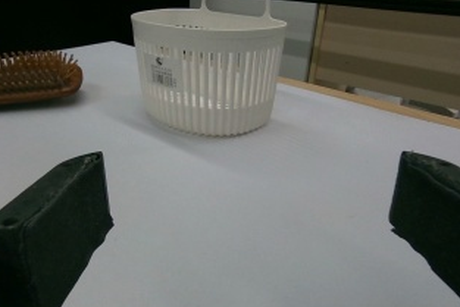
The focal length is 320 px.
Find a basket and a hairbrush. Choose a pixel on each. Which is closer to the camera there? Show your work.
Basket: pixel (209, 52), depth ≈ 26.8 cm
Hairbrush: pixel (30, 75), depth ≈ 37.2 cm
Comparison: 26.8 < 37.2
Closer: basket
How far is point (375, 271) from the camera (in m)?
0.176
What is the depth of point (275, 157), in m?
0.281
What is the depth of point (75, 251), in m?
0.076
